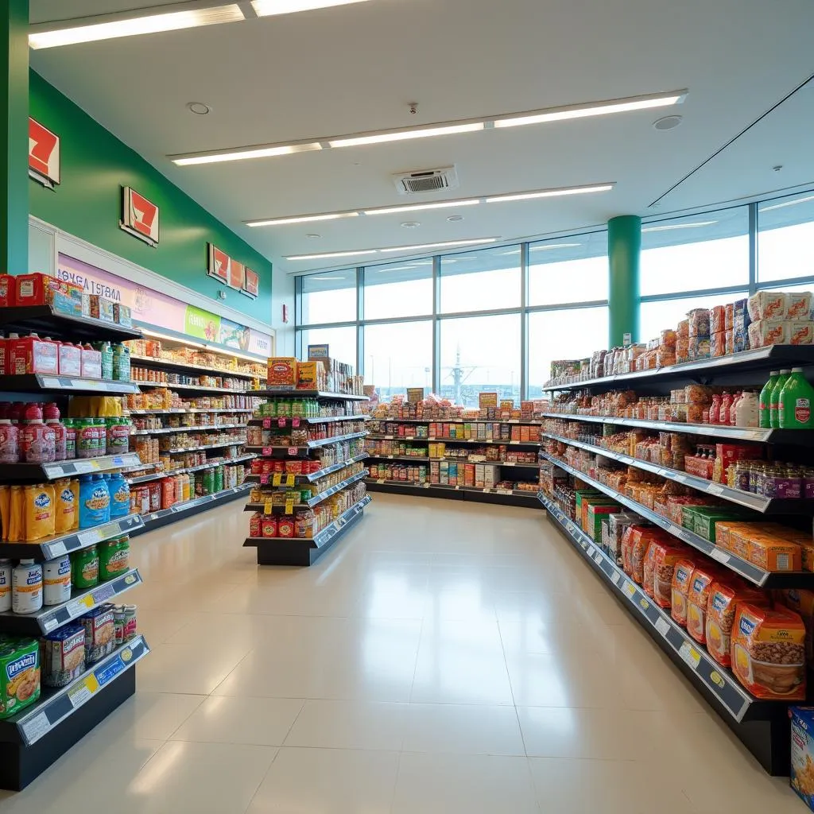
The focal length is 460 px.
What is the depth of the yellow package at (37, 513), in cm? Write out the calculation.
Endpoints: (38, 484), (40, 541)
Actual span ≈ 24.4 cm
Span in the image = √((40 - 38)² + (541 - 484)²) = 57 px
Distance from the camera = focal length × actual span / span in the image = 460 × 24.4 / 57 = 196.9 cm
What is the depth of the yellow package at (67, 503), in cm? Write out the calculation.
Endpoints: (66, 479), (68, 533)
Actual span ≈ 24.5 cm
Span in the image = √((68 - 66)² + (533 - 479)²) = 54 px
Distance from the camera = focal length × actual span / span in the image = 460 × 24.5 / 54 = 208.7 cm
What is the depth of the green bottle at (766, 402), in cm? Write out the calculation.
Endpoints: (772, 371), (763, 428)
Actual span ≈ 26.3 cm
Span in the image = √((772 - 763)² + (428 - 371)²) = 58 px
Distance from the camera = focal length × actual span / span in the image = 460 × 26.3 / 58 = 208.6 cm
